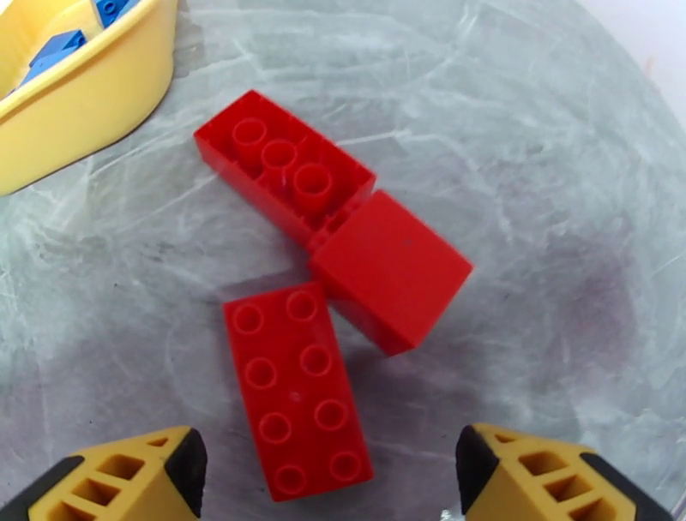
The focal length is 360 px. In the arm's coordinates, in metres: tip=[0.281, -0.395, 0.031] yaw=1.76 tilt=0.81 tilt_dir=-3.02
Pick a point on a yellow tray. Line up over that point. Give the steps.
Yellow tray: at (77, 111)
Going straight down, the gripper lands at: (341, 442)
Error right in the image ≈ -0.108 m
Error up in the image ≈ 0.110 m
Image right, in the arm's axes = (cos(yaw), sin(yaw)) = (cos(1.76), sin(1.76)) = (-0.188, 0.982)
Image up, in the arm's axes = (-sin(yaw), cos(yaw)) = (-0.982, -0.188)
Move = error right × image right + error up × image up = -0.108 × (-0.188, 0.982) + 0.110 × (-0.982, -0.188) = (-0.088, -0.127) m
Target = tip + move = (0.281, -0.395) + (-0.088, -0.127) = (0.193, -0.522) m
Distance to move = √((-0.088)² + (-0.127)²) = 0.155 m
Lined up to begin with (within 0.02 m)? 0.155 ≥ 0.02, so no
